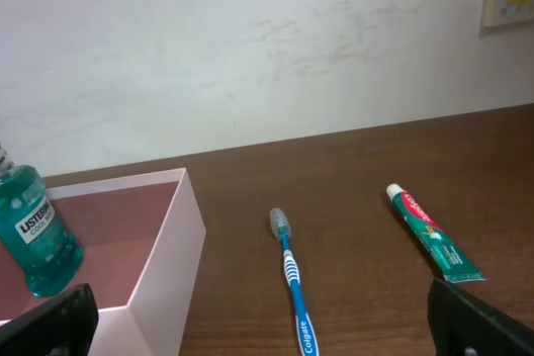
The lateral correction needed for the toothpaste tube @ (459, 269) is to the right.
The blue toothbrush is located 27.3 centimeters from the end effector's fingertips.
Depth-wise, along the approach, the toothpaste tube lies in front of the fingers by 15.4 centimeters.
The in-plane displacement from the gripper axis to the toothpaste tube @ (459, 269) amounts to 17.8 centimeters to the right and 11.6 centimeters down.
